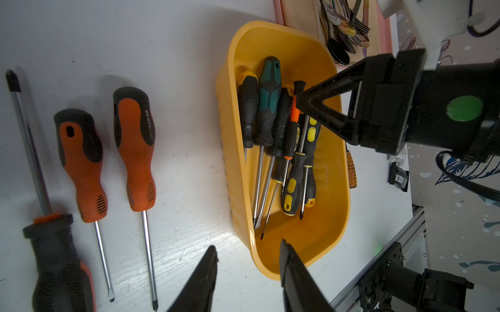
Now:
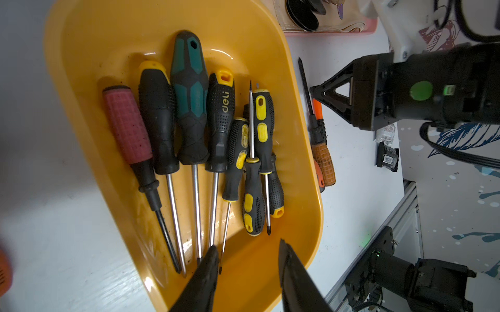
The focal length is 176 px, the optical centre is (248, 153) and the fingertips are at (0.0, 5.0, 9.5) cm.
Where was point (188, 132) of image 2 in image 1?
[263, 122]
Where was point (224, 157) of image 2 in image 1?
[281, 147]
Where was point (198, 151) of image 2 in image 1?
[269, 136]
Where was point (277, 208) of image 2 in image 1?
[310, 198]
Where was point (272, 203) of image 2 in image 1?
[307, 194]
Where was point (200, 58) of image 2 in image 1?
[279, 74]
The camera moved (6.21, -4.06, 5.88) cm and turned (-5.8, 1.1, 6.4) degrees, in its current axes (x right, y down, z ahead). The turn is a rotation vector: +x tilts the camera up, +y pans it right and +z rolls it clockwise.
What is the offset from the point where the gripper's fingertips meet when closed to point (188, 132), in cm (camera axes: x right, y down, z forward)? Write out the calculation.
Match in image 1: (263, 122)
Lens distortion: small
Without the rotation = (263, 122) rotated by (5.8, -1.1, -6.4) degrees = (255, 102)
Parallax in x = 255 - 188 = 67 px
Pixels from centre = 255 - 248 = 7 px
Depth = (focal length * move right - pixels from centre * move ahead) / parallax = (176 * 6.21 - 7 * 5.88) / 67 = (1092.96 - 41.16) / 67 = 1051.8 / 67 = 15.7 cm
Right of the camera ~ -5.4 cm
Down from the camera ~ -1.7 cm
From the fingertips = (right, down, depth) - fingertips = (-5.4, -1.7, 15.7) - (0.0, 5.0, 9.5) = (-5.4, -6.7, 6.2) cm
Between the fingers? no
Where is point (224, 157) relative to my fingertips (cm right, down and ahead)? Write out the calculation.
Match in image 1: (281, 147)
Lens distortion: small
Without the rotation = (281, 147) rotated by (5.8, -1.1, -6.4) degrees = (276, 126)
Parallax in x = 276 - 224 = 52 px
Pixels from centre = 276 - 248 = 28 px
Depth = (focal length * move right - pixels from centre * move ahead) / parallax = (176 * 6.21 - 28 * 5.88) / 52 = (1092.96 - 164.64) / 52 = 928.32 / 52 = 17.9 cm
Right of the camera = (x - centre x) * depth / focal length = (224 - 248) * 17.9 / 176 = -2.4 cm
Down from the camera = (y - centre y) * depth / focal length = (157 - 153) * 17.9 / 176 = 0.4 cm
From the fingertips = (right, down, depth) - fingertips = (-2.4, 0.4, 17.9) - (0.0, 5.0, 9.5) = (-2.4, -4.6, 8.4) cm
Between the fingers? no
